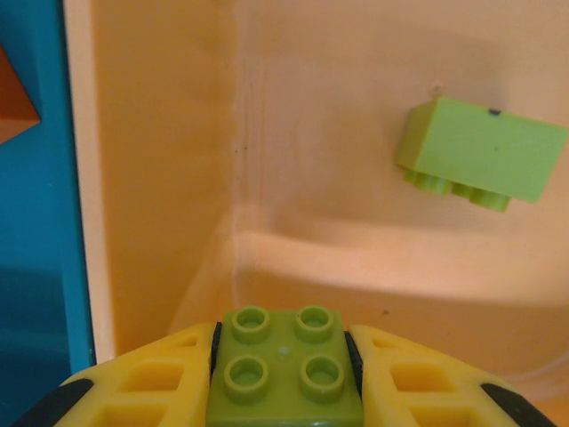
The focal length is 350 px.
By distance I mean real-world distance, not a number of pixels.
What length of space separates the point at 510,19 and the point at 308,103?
6.6cm

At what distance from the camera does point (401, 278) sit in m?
0.128

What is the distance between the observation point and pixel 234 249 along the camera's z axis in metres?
0.135

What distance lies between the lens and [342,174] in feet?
0.406

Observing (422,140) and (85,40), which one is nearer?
(85,40)

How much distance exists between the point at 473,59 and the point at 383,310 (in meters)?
0.091

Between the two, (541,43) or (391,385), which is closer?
(391,385)

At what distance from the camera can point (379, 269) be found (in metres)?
0.129

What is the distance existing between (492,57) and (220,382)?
4.74 inches

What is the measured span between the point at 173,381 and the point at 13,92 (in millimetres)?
132

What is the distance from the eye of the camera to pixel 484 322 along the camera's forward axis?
126 mm

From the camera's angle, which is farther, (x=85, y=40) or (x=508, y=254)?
(x=508, y=254)

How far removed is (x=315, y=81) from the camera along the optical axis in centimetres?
11.9

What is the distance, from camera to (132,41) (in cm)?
7.6

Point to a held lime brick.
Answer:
(284, 366)

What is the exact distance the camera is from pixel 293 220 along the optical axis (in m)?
0.130

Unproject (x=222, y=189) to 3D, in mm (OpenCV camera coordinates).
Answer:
(-20, -9, 124)

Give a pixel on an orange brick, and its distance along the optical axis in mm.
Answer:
(13,93), 134 mm

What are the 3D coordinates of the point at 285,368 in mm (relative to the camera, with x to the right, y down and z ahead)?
(1, 32, 72)
